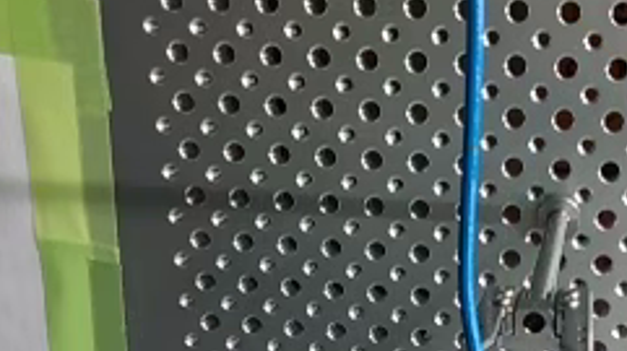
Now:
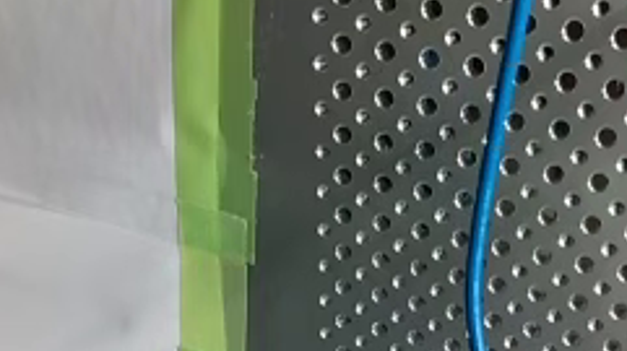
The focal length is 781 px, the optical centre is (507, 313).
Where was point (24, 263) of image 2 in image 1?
out of view
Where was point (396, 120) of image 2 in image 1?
out of view
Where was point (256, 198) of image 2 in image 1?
out of view
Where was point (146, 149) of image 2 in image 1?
out of view
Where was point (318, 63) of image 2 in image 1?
[190, 338]
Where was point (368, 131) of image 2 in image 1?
out of view
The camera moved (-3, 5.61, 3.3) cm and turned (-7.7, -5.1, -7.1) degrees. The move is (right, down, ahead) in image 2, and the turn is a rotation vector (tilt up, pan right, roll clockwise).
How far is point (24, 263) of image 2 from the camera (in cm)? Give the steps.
Match in image 1: out of view, so can't triangulate
Estimated depth ~ 45.8 cm
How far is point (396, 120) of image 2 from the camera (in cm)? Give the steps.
Match in image 1: out of view, so can't triangulate
Estimated depth ~ 35.2 cm
